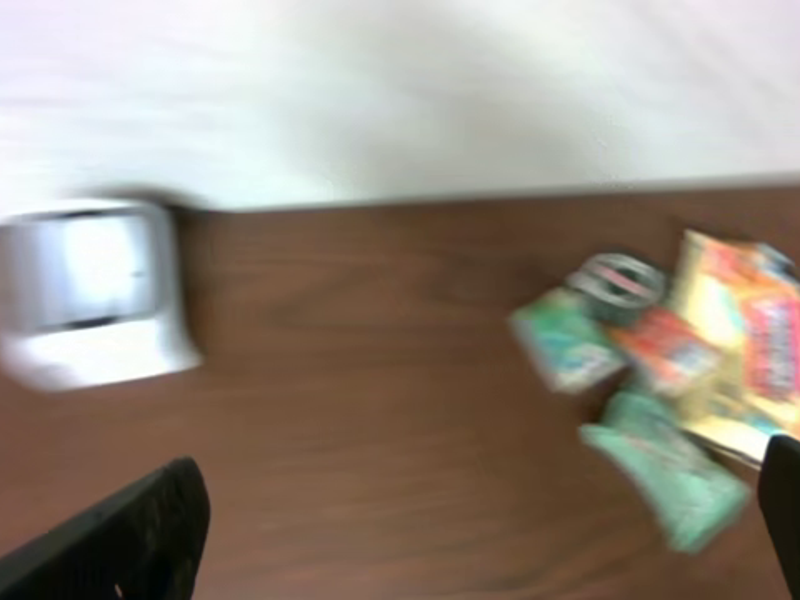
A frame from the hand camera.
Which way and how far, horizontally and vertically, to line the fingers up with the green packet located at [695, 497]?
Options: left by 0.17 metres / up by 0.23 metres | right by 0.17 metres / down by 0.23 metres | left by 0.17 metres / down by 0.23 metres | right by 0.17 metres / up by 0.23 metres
right by 0.17 metres / down by 0.23 metres
